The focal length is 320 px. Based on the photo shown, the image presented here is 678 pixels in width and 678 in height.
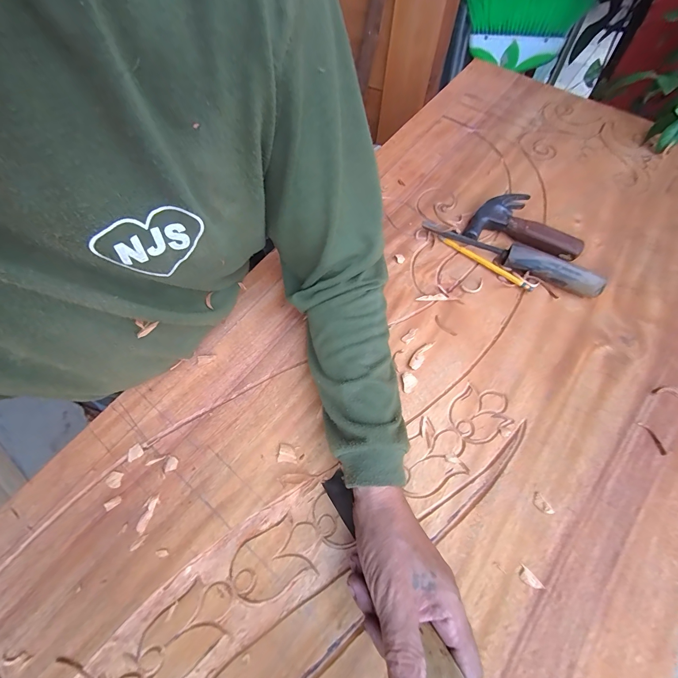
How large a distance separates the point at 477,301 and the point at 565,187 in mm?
268

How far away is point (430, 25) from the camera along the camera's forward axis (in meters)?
0.79

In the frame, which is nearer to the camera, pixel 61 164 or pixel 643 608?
pixel 61 164

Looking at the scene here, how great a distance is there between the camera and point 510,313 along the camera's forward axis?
16.63 inches

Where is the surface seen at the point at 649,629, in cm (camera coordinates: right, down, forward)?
(27.8, 26.0, 28.6)

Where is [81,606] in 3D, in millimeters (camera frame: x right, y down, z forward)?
(-244, 254, 303)

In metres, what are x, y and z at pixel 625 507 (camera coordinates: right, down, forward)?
(0.292, 0.172, 0.326)

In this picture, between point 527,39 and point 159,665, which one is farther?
point 527,39

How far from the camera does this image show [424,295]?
1.418ft

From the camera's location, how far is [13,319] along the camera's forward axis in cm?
21.0

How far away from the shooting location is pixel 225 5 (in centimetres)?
15.5

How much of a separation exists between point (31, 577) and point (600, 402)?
62.8cm

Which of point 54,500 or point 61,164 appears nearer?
point 61,164

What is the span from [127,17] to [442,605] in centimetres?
39.0

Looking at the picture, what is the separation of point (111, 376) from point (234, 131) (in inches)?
10.29

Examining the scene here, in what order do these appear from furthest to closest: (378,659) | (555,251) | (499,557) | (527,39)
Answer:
(527,39) > (555,251) > (499,557) > (378,659)

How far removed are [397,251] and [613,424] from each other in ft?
1.09

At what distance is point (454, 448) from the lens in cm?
35.5

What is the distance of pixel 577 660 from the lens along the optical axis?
279mm

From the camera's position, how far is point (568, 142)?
554 millimetres

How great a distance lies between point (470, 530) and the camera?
0.32 metres

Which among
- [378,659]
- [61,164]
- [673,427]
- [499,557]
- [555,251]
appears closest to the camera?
[61,164]

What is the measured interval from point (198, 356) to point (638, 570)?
20.13 inches
